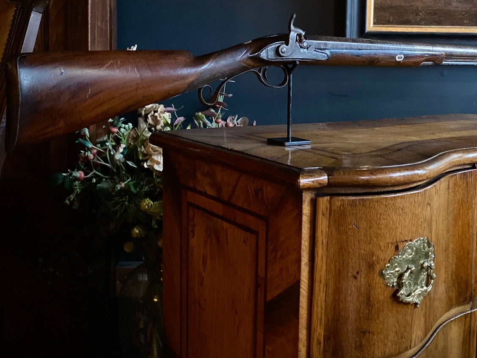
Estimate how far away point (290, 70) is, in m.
1.361
